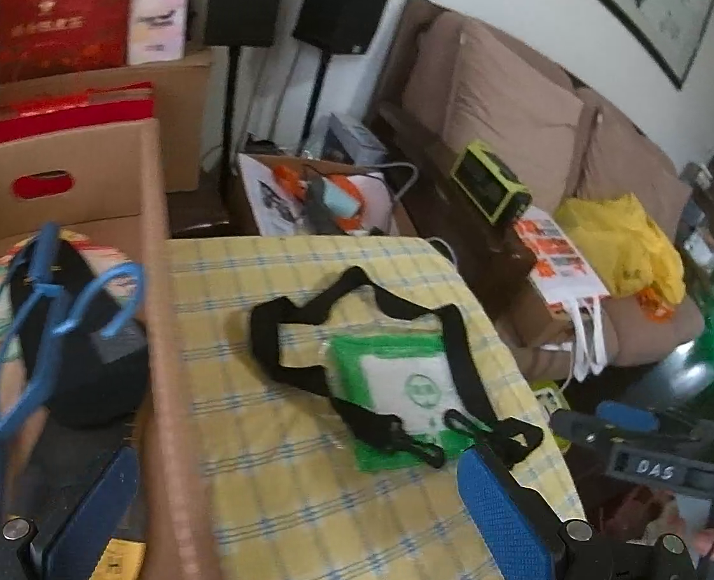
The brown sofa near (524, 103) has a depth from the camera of 91.9 cm.
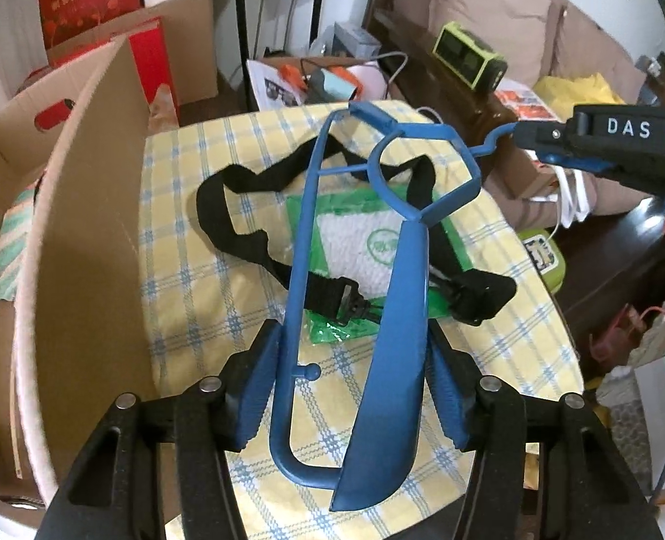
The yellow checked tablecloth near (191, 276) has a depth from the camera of 20.6 cm.
